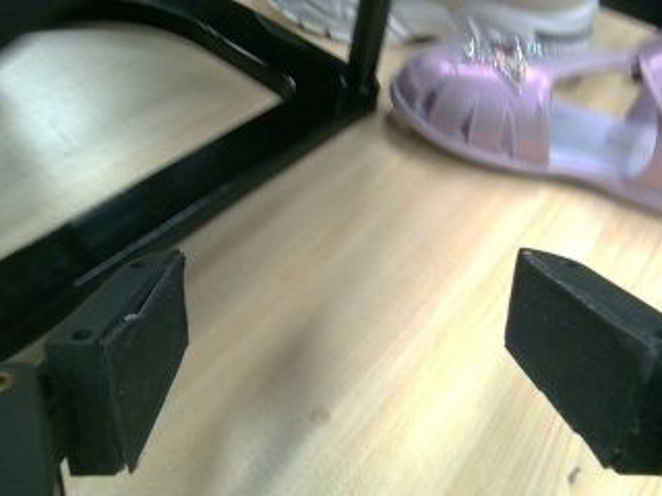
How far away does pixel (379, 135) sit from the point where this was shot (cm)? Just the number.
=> 23.4
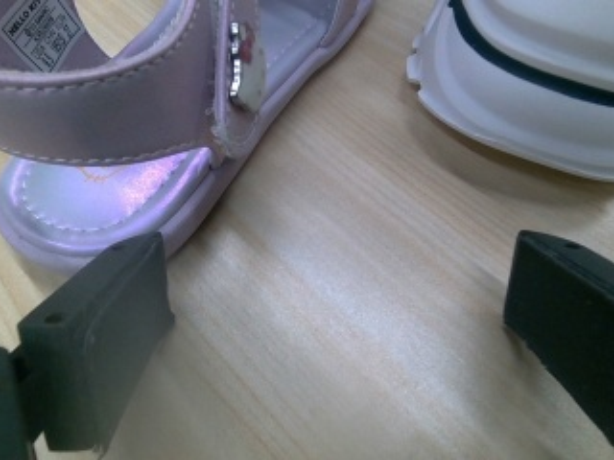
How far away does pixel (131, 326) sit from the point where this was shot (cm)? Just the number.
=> 7.2
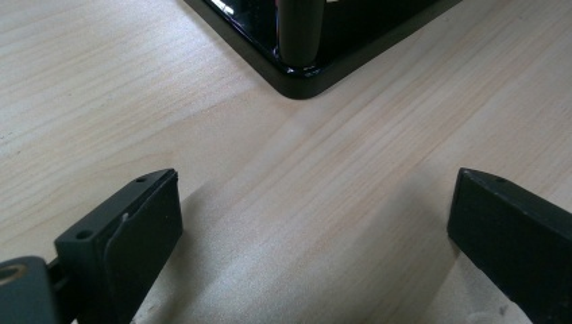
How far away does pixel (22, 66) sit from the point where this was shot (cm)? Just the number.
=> 13.1
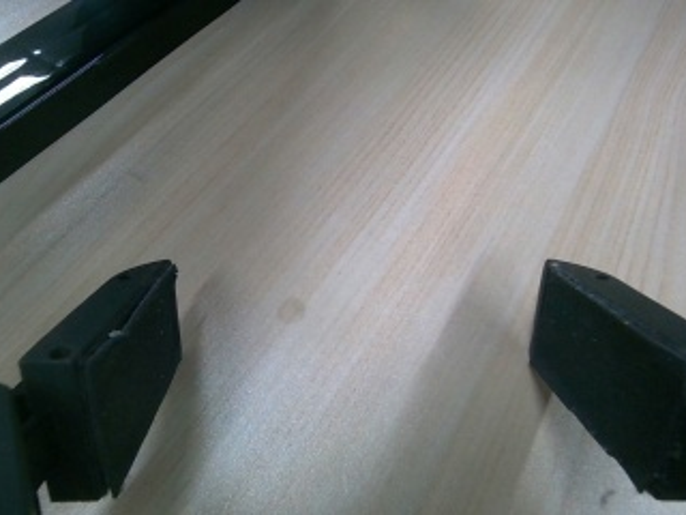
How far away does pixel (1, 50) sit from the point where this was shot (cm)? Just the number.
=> 12.3
